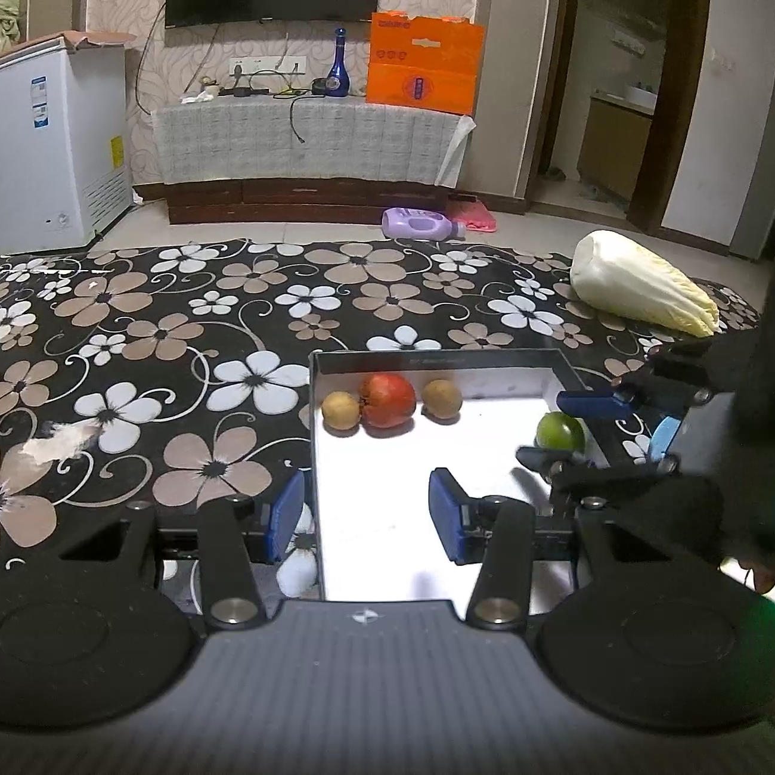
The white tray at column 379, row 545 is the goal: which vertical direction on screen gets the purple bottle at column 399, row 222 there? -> Down.
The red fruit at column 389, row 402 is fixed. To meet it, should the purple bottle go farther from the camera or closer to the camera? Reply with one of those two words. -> Closer.
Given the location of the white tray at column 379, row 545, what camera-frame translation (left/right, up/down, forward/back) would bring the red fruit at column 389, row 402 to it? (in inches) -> Left 0.3 in; down 2.8 in; back 1.8 in.
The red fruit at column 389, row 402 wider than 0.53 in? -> Yes.
